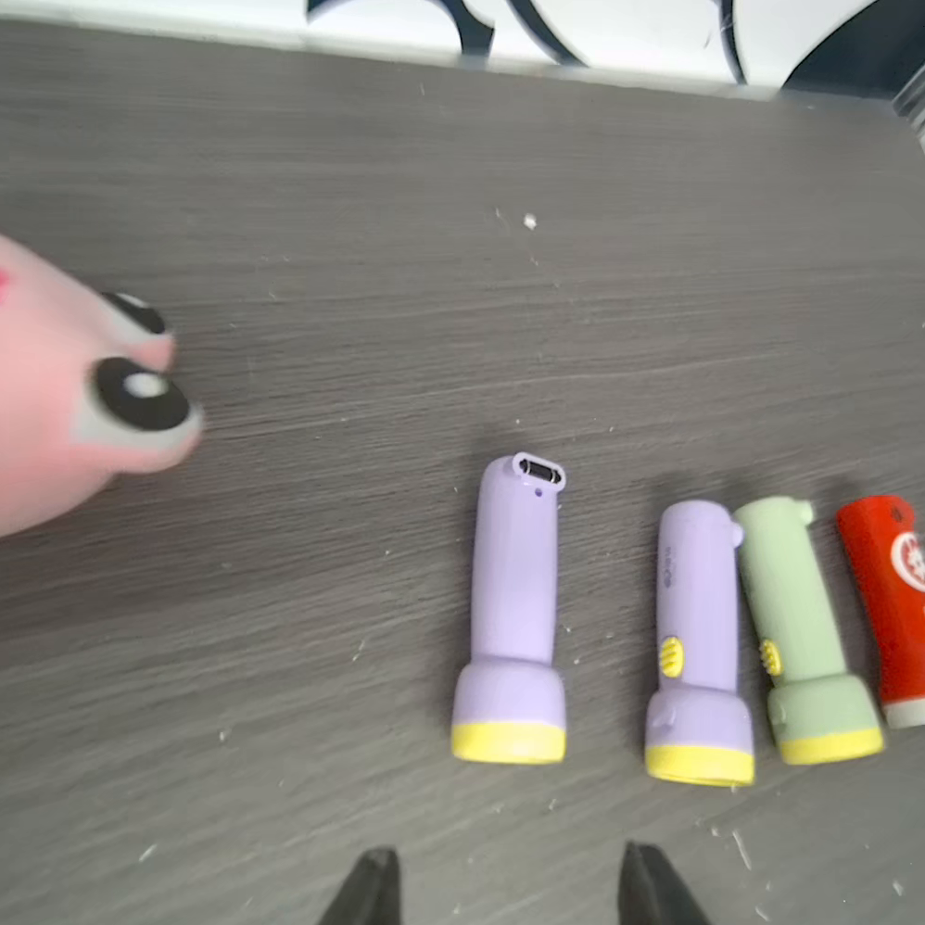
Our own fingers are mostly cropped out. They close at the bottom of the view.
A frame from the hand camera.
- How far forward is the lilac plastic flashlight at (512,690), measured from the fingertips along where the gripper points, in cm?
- 12 cm
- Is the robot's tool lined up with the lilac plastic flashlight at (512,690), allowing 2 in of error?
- no
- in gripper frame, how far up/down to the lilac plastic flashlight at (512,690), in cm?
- 7 cm down
